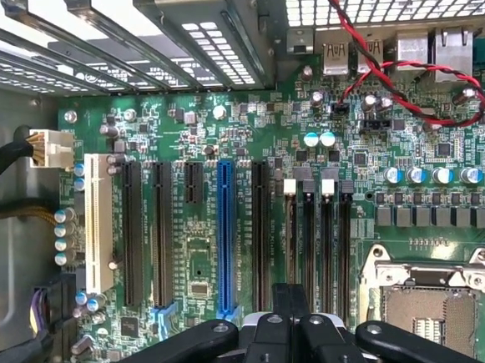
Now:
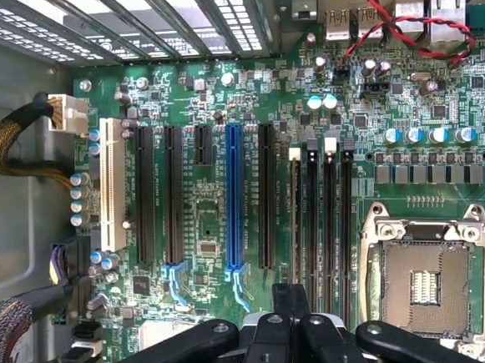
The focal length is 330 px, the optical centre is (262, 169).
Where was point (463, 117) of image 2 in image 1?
[469, 155]
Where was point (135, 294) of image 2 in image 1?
[123, 336]
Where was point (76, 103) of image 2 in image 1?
[60, 136]
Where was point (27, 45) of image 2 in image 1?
[5, 81]
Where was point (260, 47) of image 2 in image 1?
[253, 81]
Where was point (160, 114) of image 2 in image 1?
[149, 148]
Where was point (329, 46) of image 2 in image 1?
[327, 78]
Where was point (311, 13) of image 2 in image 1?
[308, 48]
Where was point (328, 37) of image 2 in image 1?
[325, 72]
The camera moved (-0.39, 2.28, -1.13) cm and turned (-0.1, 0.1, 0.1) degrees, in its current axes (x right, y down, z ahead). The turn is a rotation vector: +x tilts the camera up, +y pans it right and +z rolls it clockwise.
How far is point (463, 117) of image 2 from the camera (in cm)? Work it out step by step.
Match in image 1: (469, 155)
Lens distortion: small
With the camera's turn undone = (469, 155) rotated by (0.1, -0.1, -0.1) degrees = (468, 154)
Shift in y = 154 - 117 = 37 px
Pixels from centre = 154 - 169 = -15 px
Depth = (focal length * move down - pixels from centre * move ahead) / shift = (330 * 2.28 - (-15) * (-1.13)) / 37 = (752.4 - 16.95) / 37 = 735.45 / 37 = 19.9 cm
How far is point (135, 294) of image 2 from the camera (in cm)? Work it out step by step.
Match in image 1: (123, 336)
Lens distortion: small
With the camera's turn undone = (123, 336) rotated by (0.1, -0.1, -0.1) degrees = (123, 336)
Shift in y = 336 - 294 = 42 px
Pixels from centre = 336 - 169 = 167 px
Depth = (focal length * move down - pixels from centre * move ahead) / shift = (330 * 2.28 - 167 * (-1.13)) / 42 = (752.4 - (-188.71)) / 42 = 941.11 / 42 = 22.4 cm
